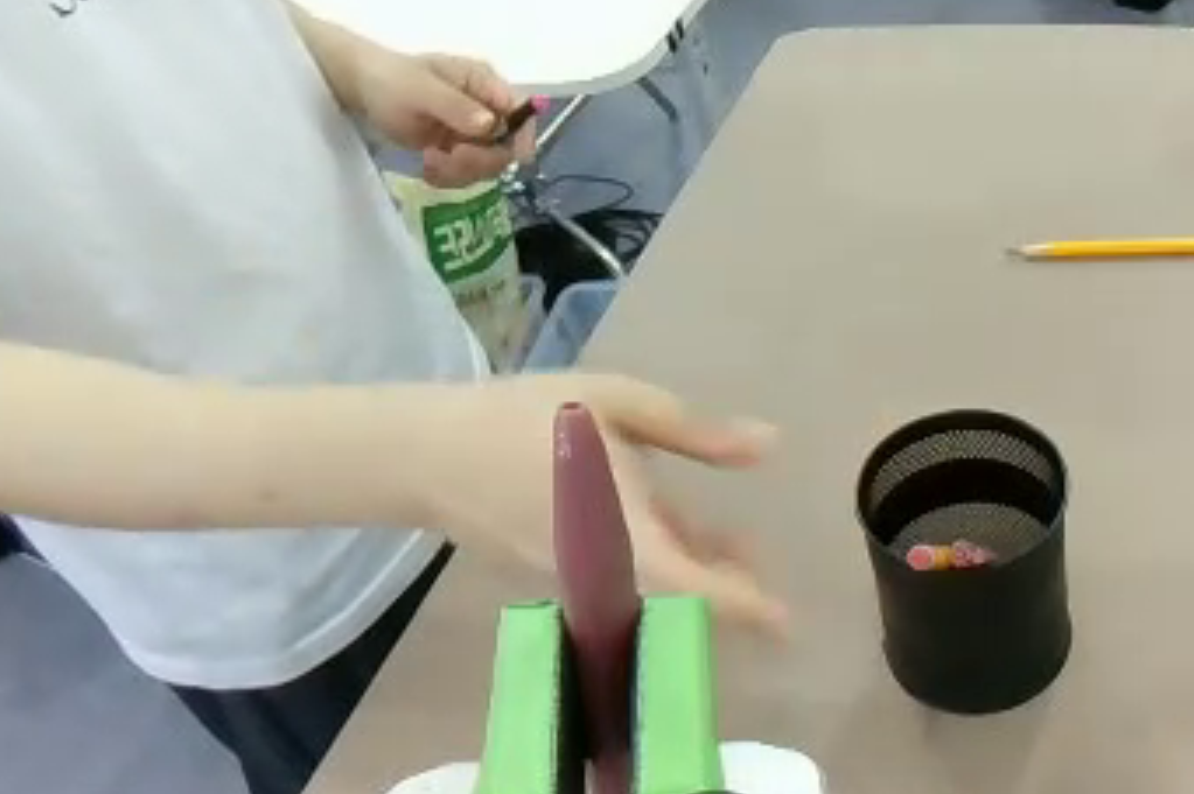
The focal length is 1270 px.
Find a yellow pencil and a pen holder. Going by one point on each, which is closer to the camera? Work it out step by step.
Yellow pencil: pixel (1125, 246), depth ≈ 68.8 cm
Pen holder: pixel (961, 491), depth ≈ 52.0 cm
Comparison: 52.0 < 68.8
Closer to the camera: pen holder
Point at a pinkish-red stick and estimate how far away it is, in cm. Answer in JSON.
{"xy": [586, 512], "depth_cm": 14.2}
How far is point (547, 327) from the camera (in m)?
2.04
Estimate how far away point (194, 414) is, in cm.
47.9
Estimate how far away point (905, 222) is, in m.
0.77
